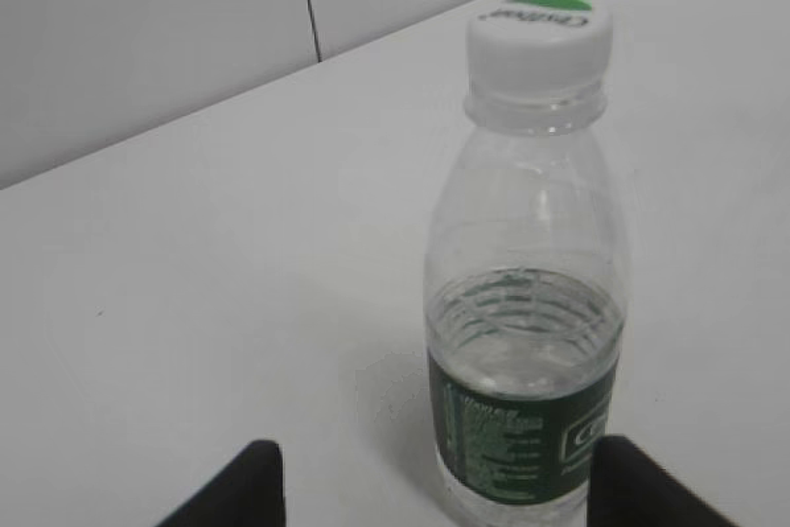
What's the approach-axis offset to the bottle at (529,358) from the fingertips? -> 6.6 centimetres
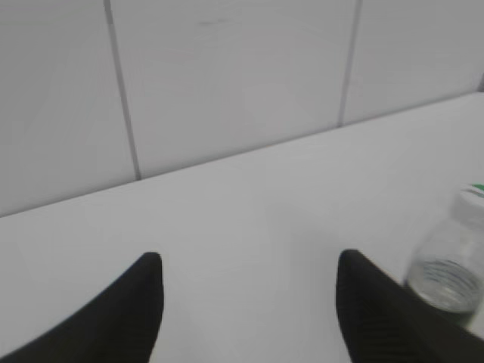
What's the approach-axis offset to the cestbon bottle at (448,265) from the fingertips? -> 14.7 centimetres
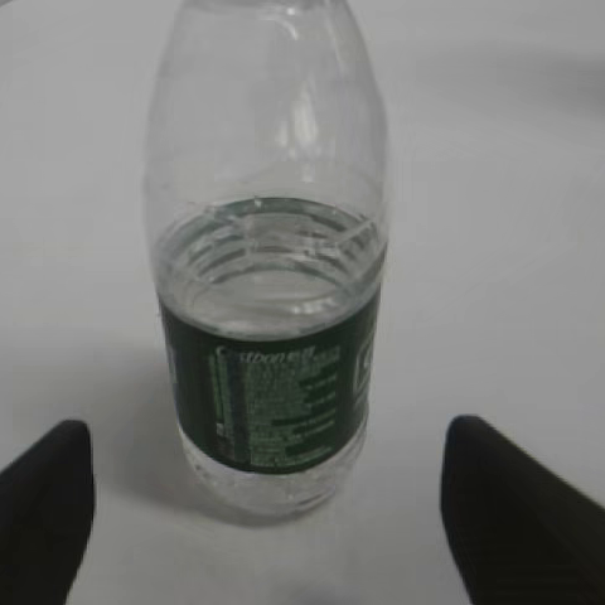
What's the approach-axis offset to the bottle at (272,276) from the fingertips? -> 4.3 centimetres
